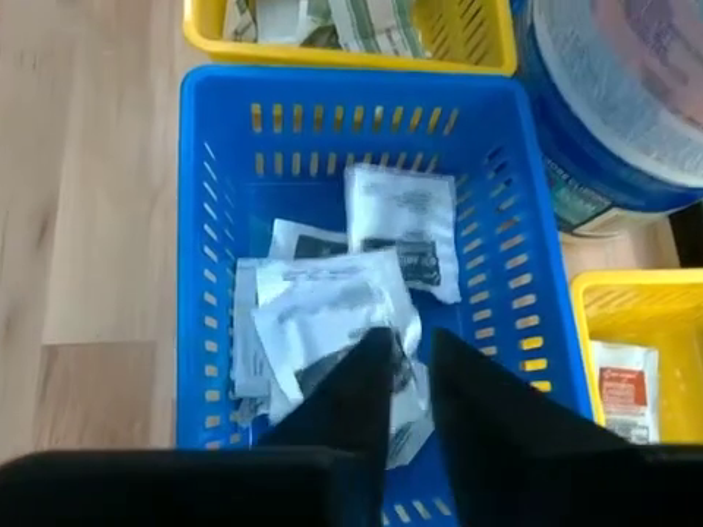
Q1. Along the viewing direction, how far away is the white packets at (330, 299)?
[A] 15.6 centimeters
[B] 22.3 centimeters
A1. [A]

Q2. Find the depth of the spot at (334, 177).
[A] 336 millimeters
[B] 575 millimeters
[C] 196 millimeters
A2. [C]

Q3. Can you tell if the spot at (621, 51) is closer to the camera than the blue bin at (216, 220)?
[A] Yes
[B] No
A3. [A]

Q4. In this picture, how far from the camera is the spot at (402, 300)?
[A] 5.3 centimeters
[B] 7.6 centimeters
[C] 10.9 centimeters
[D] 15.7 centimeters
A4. [D]

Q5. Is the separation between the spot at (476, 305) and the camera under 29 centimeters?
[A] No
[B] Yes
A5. [B]

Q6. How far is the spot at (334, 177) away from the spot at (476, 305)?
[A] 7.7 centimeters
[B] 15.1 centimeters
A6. [A]

